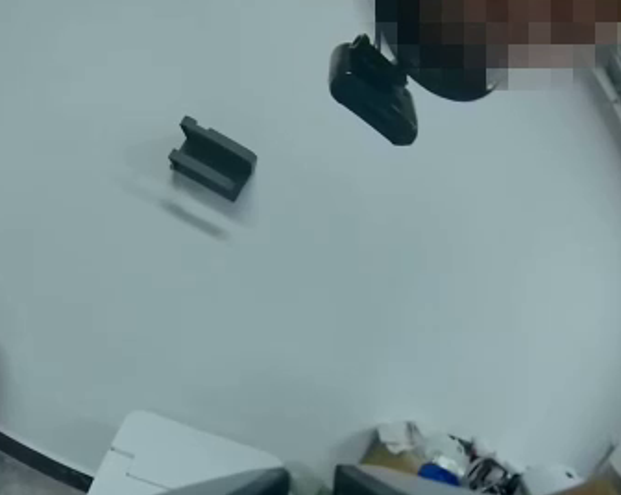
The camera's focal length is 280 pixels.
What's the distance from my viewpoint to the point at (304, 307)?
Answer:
I'd estimate 0.700 m.
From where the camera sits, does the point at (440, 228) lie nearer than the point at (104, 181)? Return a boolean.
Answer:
False
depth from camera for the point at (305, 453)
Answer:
Roughly 0.714 m from the viewpoint.
